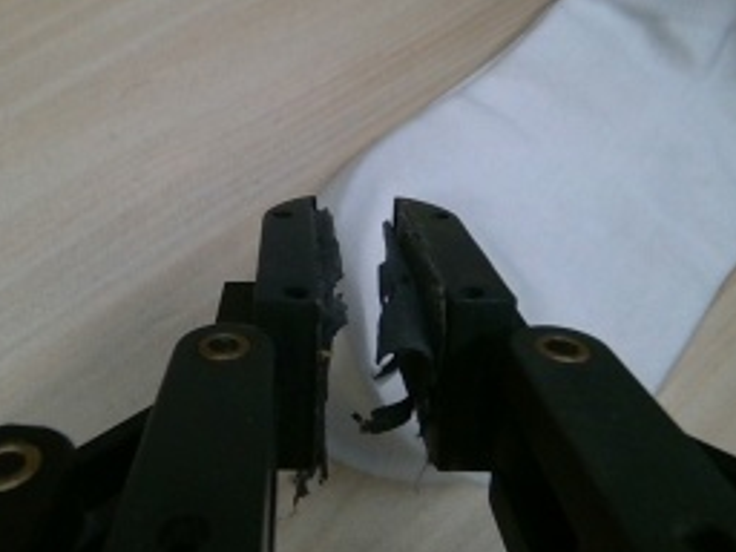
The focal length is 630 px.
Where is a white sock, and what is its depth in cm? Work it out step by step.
Position in the image: (616, 153)
Opposite edges: (453, 93), (671, 364)
Apparent span = sqrt((671 - 453)^2 + (364 - 93)^2) = 348 px
True span: about 8.7 cm
Distance from the camera = focal length * true span / apparent span = 630 * 8.7 / 348 = 15.8 cm
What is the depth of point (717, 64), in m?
0.18
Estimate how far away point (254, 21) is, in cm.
17.5
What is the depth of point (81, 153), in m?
0.15
